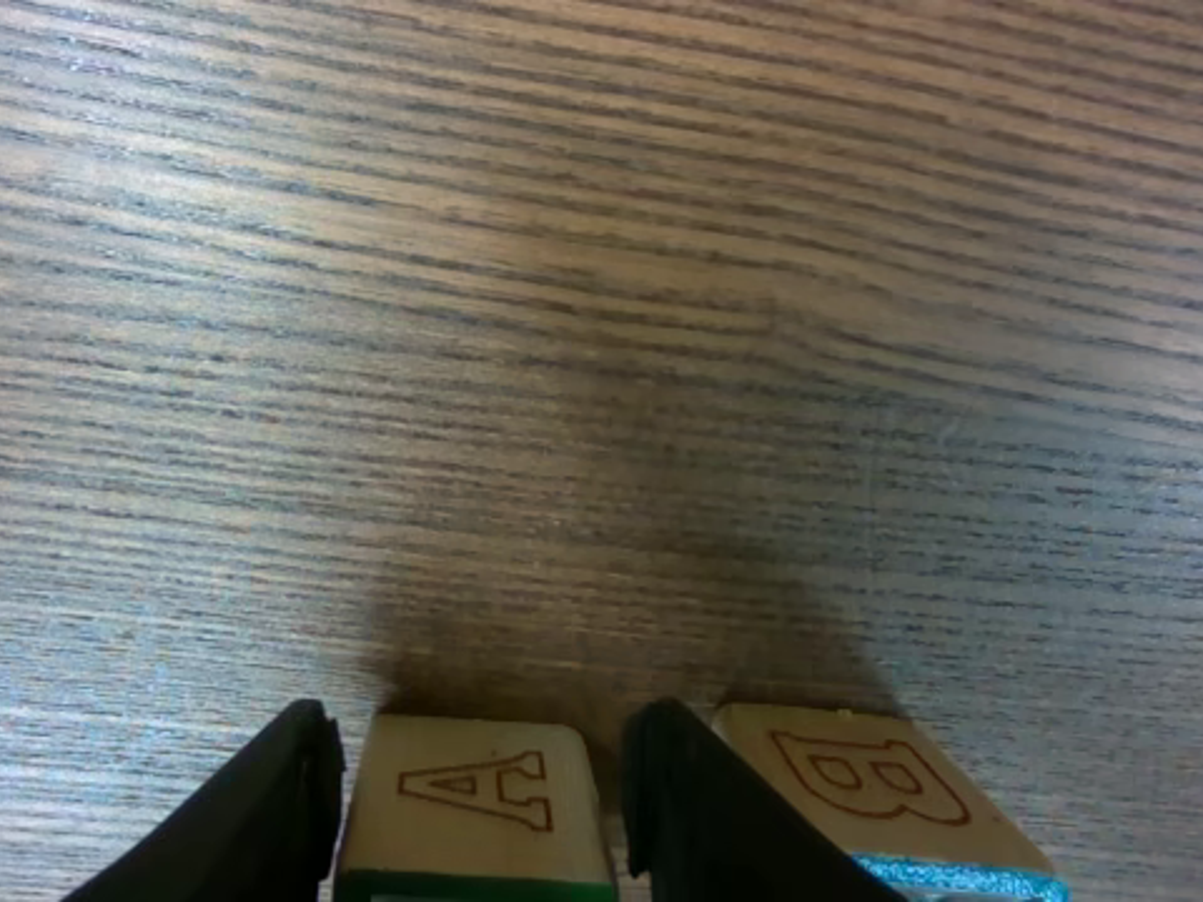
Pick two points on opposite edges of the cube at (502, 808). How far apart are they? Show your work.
Actual span ≈ 2.8 cm
Endpoints: (352, 808), (597, 808)
Span in pixels = 597 − 352 = 245 px
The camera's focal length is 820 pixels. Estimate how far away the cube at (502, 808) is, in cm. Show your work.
Depth = focal length × actual span ÷ span in pixels = 820 × 2.8 ÷ 245 = 9.4 cm
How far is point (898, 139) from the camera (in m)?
0.10
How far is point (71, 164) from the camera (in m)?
0.10
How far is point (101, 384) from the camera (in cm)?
10.1
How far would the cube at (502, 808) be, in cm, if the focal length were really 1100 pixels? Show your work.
Depth = focal length × actual span ÷ span in pixels = 1100 × 2.8 ÷ 245 = 12.6 cm
